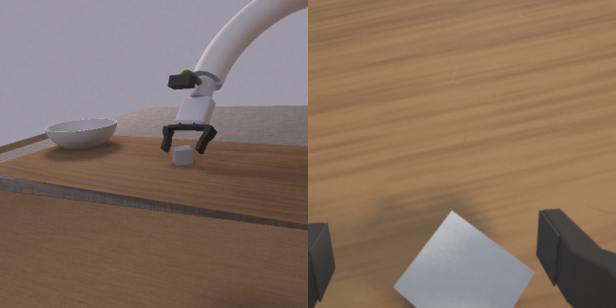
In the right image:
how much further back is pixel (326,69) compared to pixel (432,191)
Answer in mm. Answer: 32 millimetres
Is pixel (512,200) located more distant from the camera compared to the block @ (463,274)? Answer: Yes
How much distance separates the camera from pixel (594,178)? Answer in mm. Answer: 154 millimetres
